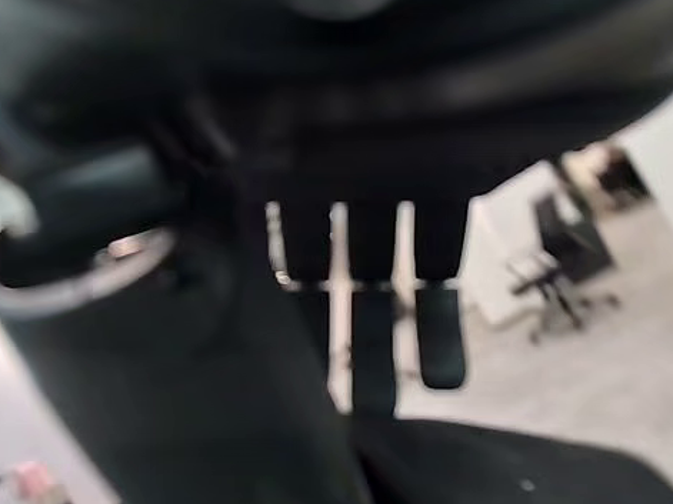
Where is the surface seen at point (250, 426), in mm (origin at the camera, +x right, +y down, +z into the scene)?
(-13, 26, 63)

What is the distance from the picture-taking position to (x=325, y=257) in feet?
0.399

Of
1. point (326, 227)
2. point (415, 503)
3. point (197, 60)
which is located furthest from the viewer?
point (326, 227)

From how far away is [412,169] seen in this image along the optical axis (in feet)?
0.209

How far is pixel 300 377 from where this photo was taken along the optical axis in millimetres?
67

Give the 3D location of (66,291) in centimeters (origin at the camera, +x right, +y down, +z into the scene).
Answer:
(-4.4, 0.7, 7.2)

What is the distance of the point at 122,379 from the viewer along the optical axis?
6.5 cm

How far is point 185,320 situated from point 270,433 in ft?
0.071

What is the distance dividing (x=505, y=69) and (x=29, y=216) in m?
0.071

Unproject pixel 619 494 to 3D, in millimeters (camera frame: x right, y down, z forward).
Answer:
(78, 67, 107)

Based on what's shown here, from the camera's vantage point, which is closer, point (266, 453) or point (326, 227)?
point (266, 453)

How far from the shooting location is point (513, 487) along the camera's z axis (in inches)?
4.04

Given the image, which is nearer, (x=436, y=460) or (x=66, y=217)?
(x=66, y=217)

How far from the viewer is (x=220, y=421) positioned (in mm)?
62

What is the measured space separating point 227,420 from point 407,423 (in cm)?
7.4

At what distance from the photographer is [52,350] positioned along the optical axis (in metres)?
0.066

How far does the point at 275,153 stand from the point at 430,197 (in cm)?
7.0

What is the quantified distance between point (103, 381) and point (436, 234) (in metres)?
0.108

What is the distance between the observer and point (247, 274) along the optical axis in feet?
0.201

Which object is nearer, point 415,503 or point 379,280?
point 415,503

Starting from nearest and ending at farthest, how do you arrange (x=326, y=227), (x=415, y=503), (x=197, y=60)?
(x=197, y=60) < (x=415, y=503) < (x=326, y=227)

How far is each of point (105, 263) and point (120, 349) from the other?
0.013 metres

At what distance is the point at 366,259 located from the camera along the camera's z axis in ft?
0.418
